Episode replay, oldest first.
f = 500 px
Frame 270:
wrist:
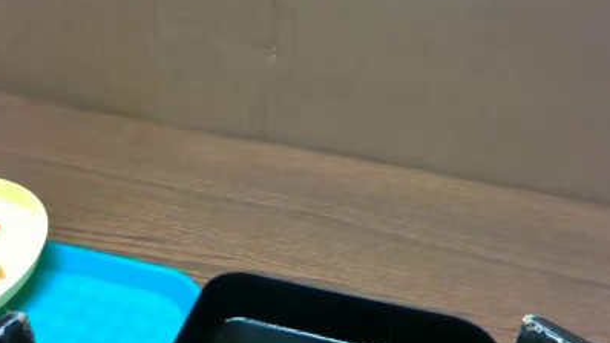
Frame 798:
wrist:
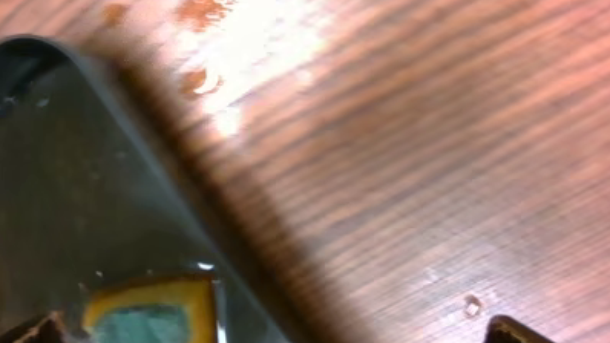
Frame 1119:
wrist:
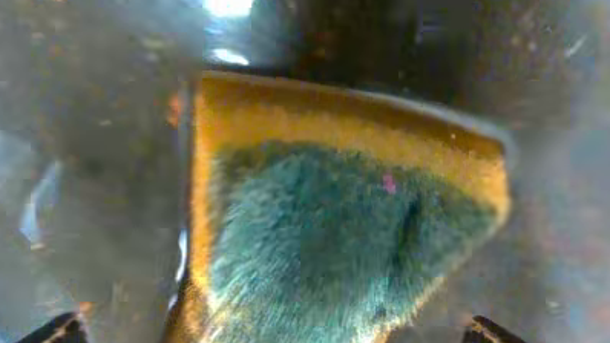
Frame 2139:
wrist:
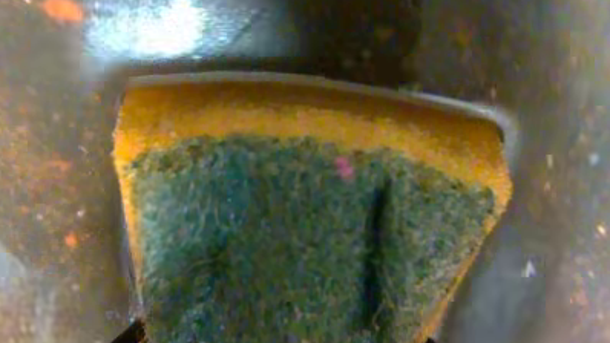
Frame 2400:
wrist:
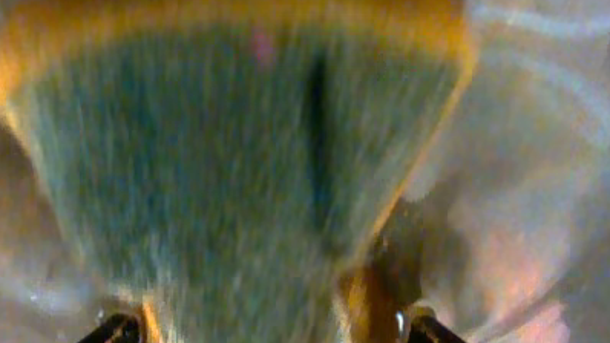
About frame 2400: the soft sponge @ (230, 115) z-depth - 70 mm.
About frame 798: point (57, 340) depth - 92 mm.
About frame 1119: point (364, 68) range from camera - 92 mm.
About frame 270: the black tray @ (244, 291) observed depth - 343 mm.
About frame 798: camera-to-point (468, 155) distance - 206 mm.
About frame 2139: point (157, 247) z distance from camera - 70 mm.
